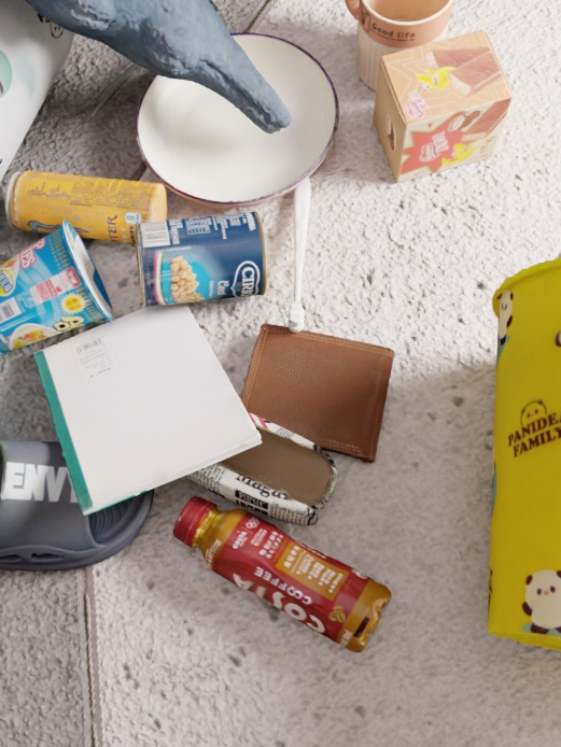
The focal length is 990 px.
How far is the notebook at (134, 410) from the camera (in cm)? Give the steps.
Endpoints: (62, 452), (232, 382)
Physical size ≈ 15.5 cm
Size in the image = sqrt((232 - 62)^2 + (452 - 382)^2) = 184 px
Depth = focal length * physical size / size in the image = 990 * 15.5 / 184 = 83.4 cm
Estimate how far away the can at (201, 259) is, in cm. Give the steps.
Endpoints: (138, 265), (265, 252)
Physical size ≈ 11.3 cm
Size in the image = sqrt((265 - 138)^2 + (265 - 252)^2) = 128 px
Depth = focal length * physical size / size in the image = 990 * 11.3 / 128 = 87.4 cm
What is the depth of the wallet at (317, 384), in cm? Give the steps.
Endpoints: (245, 378), (385, 408)
Physical size ≈ 12.3 cm
Size in the image = sqrt((385 - 245)^2 + (408 - 378)^2) = 143 px
Depth = focal length * physical size / size in the image = 990 * 12.3 / 143 = 85.2 cm
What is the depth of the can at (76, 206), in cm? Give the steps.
Endpoints: (5, 199), (166, 216)
Physical size ≈ 15.3 cm
Size in the image = sqrt((166 - 5)^2 + (216 - 199)^2) = 162 px
Depth = focal length * physical size / size in the image = 990 * 15.3 / 162 = 93.5 cm
